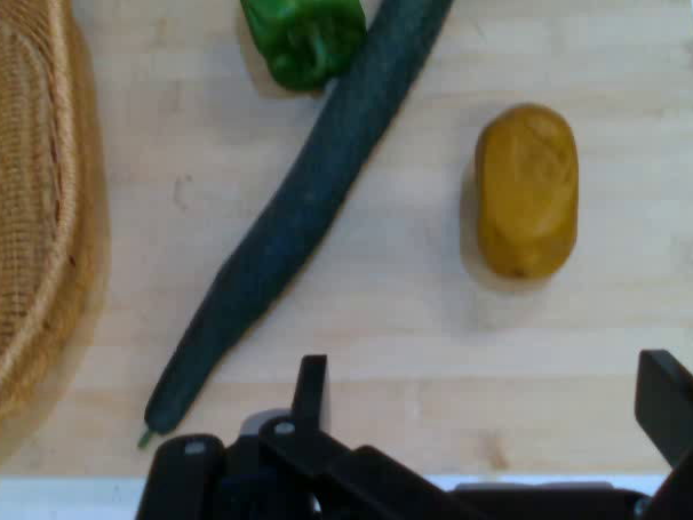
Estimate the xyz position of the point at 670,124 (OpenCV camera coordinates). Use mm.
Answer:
(186, -78, 398)

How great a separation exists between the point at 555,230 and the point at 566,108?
0.114 metres

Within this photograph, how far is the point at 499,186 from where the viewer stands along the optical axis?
13.40 inches

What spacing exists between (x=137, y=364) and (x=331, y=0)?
230 mm

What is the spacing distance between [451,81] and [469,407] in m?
0.197

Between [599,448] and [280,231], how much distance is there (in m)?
0.196

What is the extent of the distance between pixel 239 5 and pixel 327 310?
220mm

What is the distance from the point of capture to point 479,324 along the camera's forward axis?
1.233 feet

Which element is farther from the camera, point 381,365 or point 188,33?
point 188,33

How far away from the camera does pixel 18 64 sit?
0.454m

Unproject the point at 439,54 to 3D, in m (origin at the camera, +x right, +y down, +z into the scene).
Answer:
(0.058, -0.129, 0.432)

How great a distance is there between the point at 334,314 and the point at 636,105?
214 mm

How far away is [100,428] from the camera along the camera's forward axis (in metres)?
0.384

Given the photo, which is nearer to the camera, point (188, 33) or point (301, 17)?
point (301, 17)

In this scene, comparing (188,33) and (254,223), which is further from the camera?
(188,33)

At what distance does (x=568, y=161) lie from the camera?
338 mm

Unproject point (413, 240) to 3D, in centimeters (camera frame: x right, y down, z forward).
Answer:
(3.8, -1.1, 39.6)

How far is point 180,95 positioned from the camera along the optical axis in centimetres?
44.6

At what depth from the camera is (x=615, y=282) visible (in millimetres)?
374

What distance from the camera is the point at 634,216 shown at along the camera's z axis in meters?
0.384

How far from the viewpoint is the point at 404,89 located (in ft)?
1.308
